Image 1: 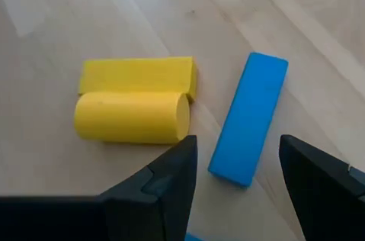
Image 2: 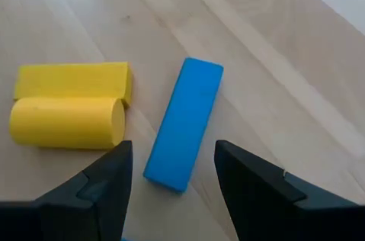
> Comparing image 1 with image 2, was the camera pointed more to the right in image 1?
no
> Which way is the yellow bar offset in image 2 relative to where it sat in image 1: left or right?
left
